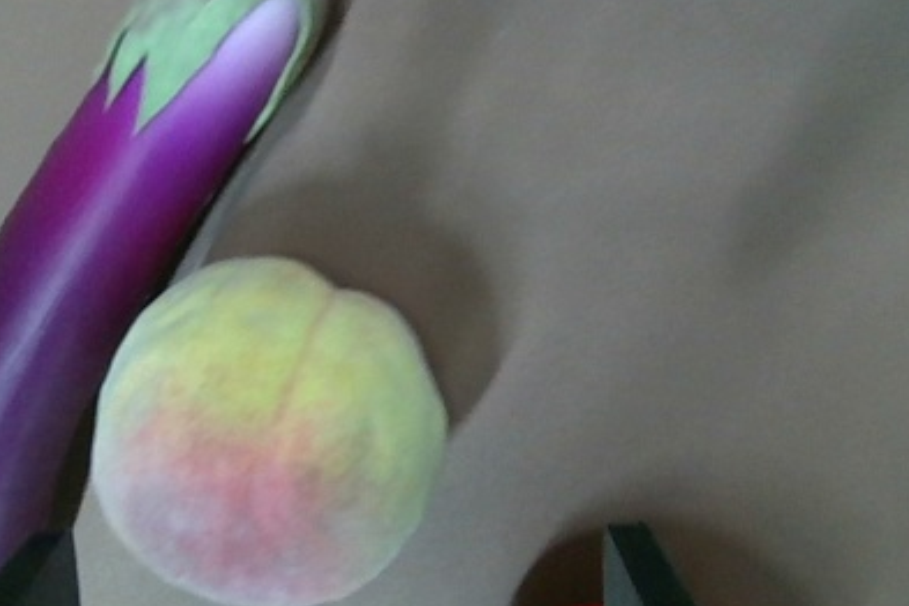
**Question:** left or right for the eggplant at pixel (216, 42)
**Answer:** left

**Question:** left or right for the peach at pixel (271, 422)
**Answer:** left

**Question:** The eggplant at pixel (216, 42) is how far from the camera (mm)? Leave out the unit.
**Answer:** 183

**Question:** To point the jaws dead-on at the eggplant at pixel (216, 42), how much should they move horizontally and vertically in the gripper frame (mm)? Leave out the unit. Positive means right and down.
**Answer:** -27, -93

